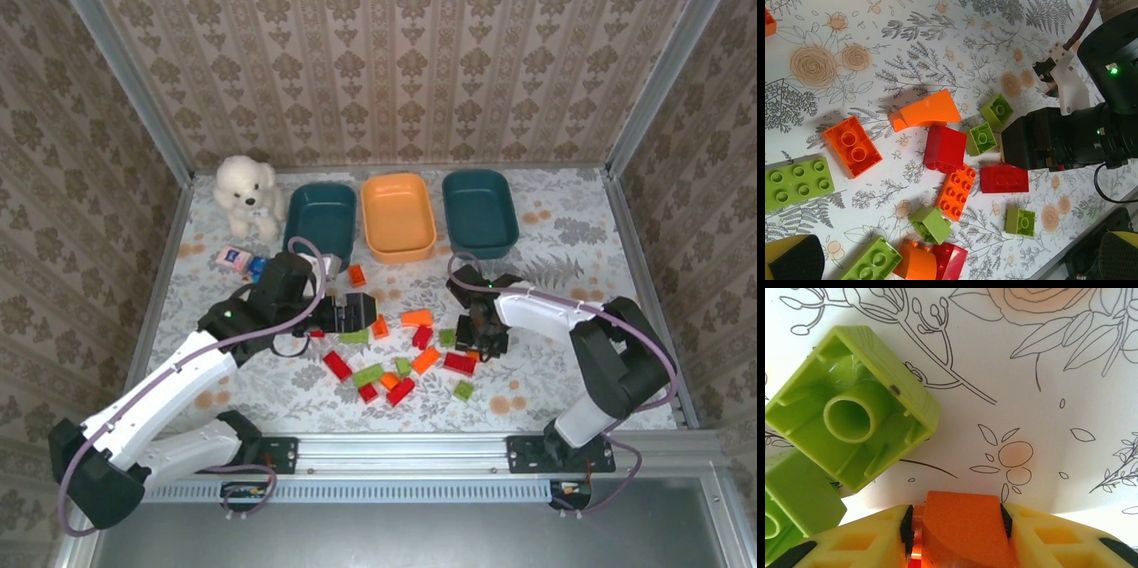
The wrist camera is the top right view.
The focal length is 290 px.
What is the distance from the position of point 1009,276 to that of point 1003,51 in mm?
306

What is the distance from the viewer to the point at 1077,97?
310mm

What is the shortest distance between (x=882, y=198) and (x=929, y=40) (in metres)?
0.192

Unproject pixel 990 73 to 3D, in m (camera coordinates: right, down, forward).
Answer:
(0.054, -0.092, 0.395)

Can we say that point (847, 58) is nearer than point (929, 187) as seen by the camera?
Yes

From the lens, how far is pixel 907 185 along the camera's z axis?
29.9 cm

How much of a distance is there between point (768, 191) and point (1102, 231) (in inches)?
18.74

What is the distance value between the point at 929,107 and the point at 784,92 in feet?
0.426

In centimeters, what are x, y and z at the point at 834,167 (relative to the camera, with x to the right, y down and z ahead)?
(-10.7, 2.6, 26.1)

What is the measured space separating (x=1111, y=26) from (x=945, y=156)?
0.184 metres

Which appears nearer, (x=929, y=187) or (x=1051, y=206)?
(x=929, y=187)

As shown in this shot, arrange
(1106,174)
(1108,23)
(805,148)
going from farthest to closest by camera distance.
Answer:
(1106,174) → (805,148) → (1108,23)

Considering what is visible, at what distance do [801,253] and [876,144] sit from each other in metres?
0.208

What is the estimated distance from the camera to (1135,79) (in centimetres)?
20.3

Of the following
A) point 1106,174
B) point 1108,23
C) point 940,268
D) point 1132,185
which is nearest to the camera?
point 1108,23

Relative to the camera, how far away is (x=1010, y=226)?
0.354 metres

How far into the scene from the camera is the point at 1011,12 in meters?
0.442

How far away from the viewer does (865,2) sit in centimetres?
30.6

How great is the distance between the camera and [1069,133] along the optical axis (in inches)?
11.36

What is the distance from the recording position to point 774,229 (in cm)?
22.9

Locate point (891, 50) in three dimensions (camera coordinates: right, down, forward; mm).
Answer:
(-66, -97, 315)

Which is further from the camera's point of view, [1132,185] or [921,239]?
[1132,185]

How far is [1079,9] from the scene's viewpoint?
0.563 meters
